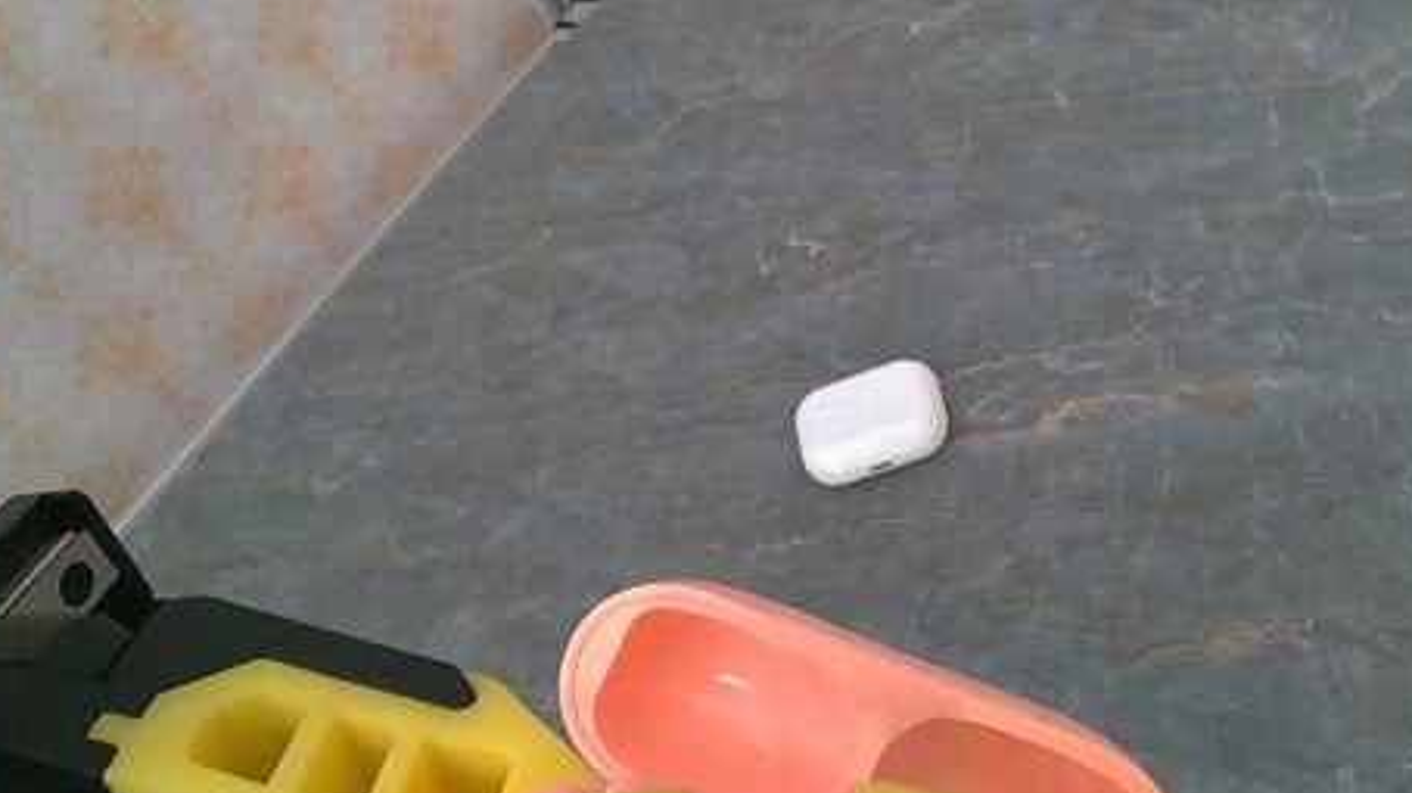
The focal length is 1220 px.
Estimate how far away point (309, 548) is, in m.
0.584
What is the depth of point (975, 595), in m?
0.430
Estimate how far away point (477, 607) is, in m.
0.518
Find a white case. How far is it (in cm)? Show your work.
Position in the image: (869, 424)
Endpoints: (801, 446), (939, 400)
Apparent size = √((939 - 801)² + (446 - 400)²) = 145 px
True size ≈ 5.7 cm
Depth = focal length · true size / apparent size = 1220 · 5.7 / 145 = 48.0 cm
